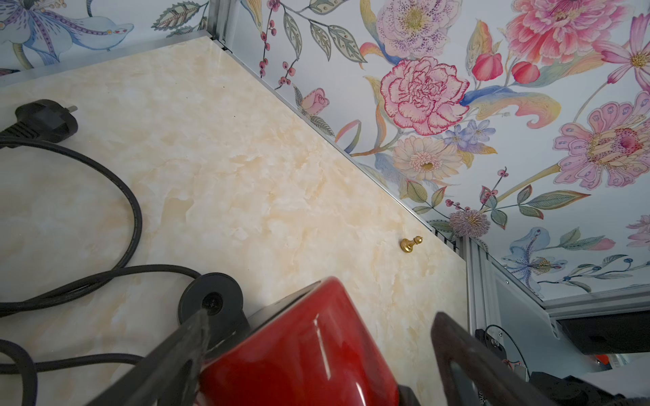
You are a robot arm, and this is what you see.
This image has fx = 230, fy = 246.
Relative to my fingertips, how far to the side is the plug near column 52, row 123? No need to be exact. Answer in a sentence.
In the left-right direction, the plug near column 52, row 123 is displaced from the claw by 27 cm to the left.
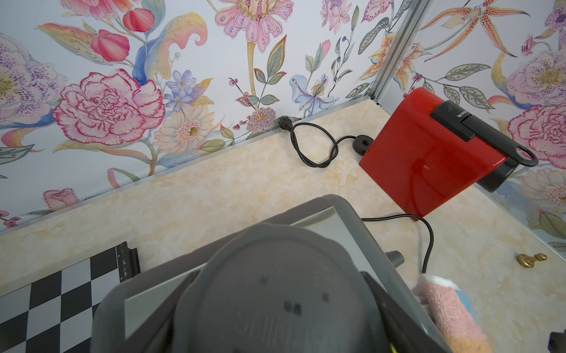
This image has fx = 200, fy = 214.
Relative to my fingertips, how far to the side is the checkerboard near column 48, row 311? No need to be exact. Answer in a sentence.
In the left-right direction, the checkerboard near column 48, row 311 is displaced from the claw by 32 cm to the left.
